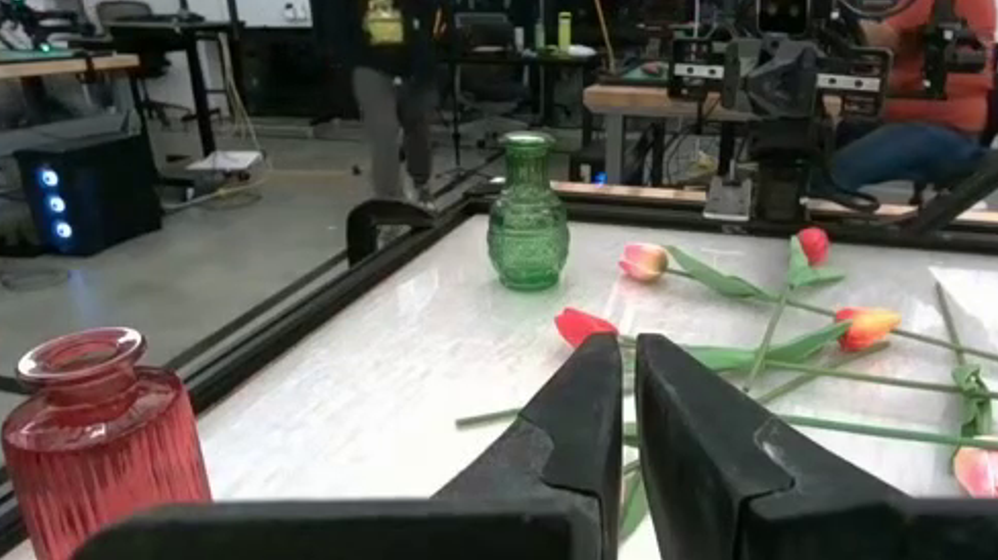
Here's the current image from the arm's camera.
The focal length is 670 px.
- For the flower @ [992, 473] to switch to the other side of the gripper, must it move right or left in the camera's view?
= left
- Of the two sideways gaps around the flower @ [992, 473], is the gap to the left border the larger one?
= yes
